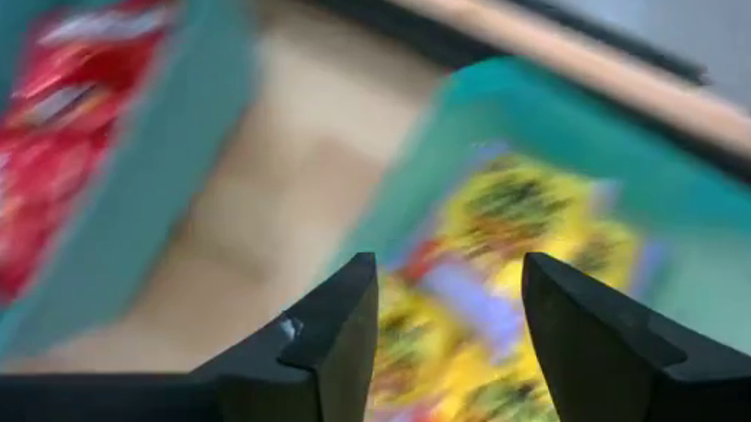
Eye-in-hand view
Where should a robot be, right or left of the teal plastic bin near (734, 238), to pull it away from the side edge of the picture it's nearest?

left

Which half of the photo would a careless crop have to discard to lose the part of the teal plastic bin near (734, 238), left or right?

right

